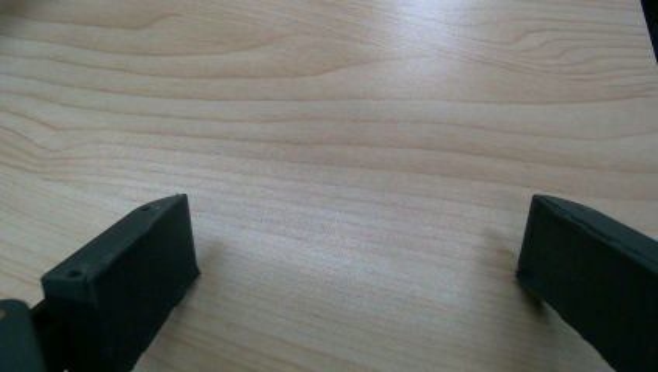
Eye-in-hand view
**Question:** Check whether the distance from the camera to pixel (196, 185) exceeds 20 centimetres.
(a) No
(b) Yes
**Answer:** a

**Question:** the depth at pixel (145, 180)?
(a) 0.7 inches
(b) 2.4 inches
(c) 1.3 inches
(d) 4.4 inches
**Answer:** d

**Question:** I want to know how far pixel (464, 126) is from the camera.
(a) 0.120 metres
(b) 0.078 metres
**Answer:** a

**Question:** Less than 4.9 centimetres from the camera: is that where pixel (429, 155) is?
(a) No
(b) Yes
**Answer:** a

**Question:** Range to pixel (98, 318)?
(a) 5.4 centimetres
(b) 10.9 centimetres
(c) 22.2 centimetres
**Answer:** a

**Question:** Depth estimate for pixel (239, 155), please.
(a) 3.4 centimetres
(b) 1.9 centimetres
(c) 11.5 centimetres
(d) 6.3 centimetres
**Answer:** c

